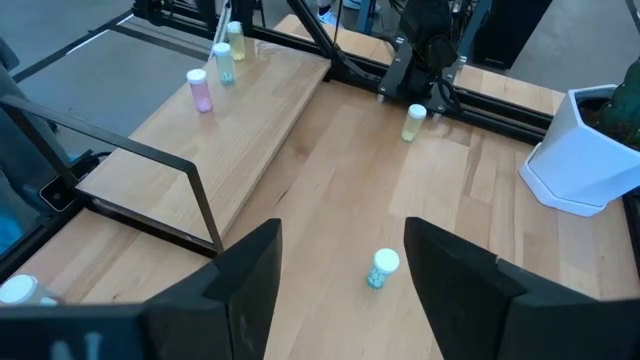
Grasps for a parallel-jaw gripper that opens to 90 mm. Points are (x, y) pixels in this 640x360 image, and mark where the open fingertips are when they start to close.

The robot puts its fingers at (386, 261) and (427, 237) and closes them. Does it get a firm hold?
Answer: No

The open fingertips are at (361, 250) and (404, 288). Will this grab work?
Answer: Yes

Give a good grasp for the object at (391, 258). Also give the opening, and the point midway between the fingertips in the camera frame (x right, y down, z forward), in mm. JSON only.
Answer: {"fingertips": [[362, 258], [398, 281]], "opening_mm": 48, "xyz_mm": [72, 108, 376]}

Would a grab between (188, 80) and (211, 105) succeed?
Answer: Yes

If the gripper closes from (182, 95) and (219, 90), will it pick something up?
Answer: Yes

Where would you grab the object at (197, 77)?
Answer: [[184, 94], [216, 89]]

